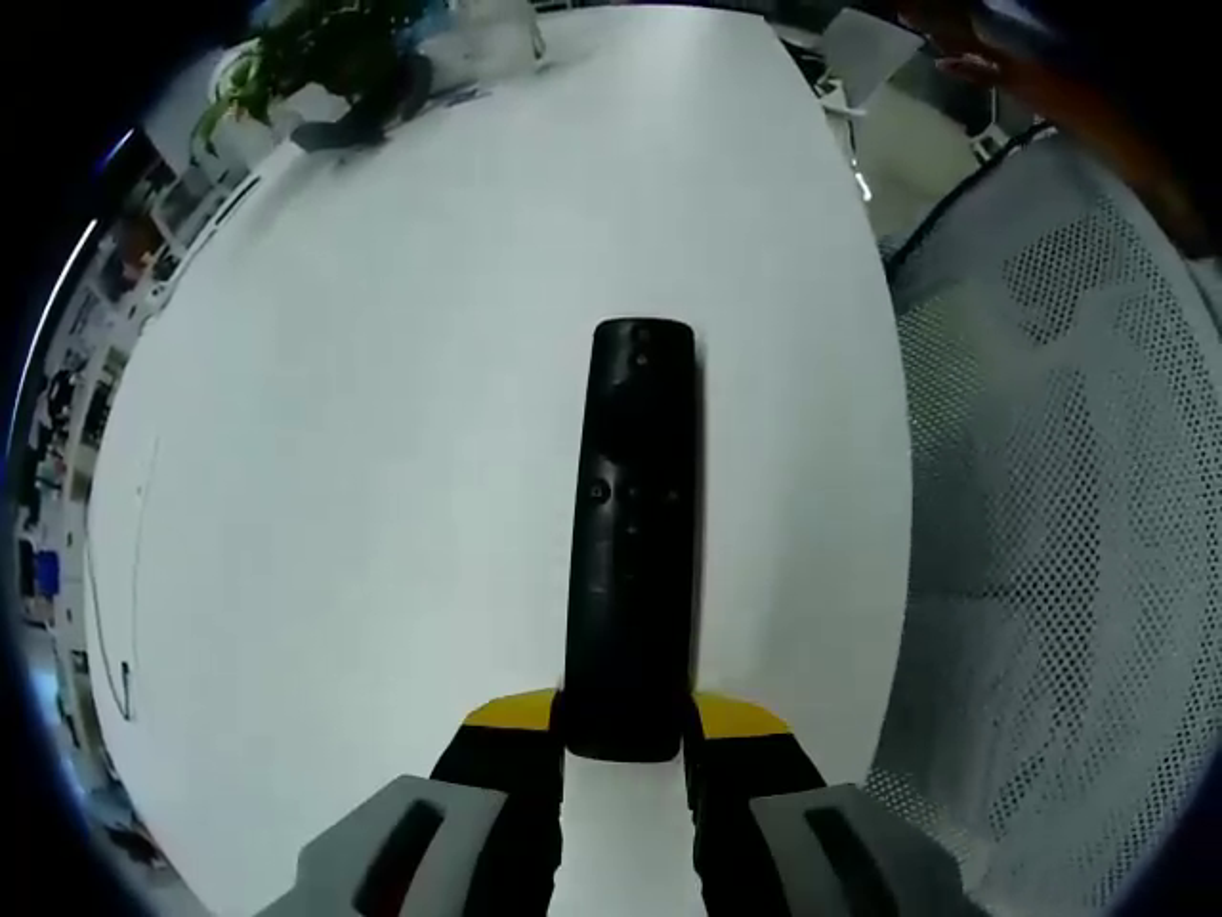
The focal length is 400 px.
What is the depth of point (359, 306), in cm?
17.2
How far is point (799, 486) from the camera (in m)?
0.14
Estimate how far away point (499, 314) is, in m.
0.16
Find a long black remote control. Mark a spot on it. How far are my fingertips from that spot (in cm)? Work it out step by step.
Where the fingertips would meet: at (624, 646), depth ~ 12.4 cm
Long black remote control: at (625, 698), depth ~ 11.0 cm
Forward = object depth - fingertip depth = 11.0 - 12.4 = -1.4 cm
Right of the fingertips ~ 0.1 cm
Down from the fingertips ~ 1.2 cm
Distance = sqrt(forward**2 + right**2 + down**2) = sqrt((-1.4)**2 + 0.1**2 + 1.2**2) = 1.8 cm
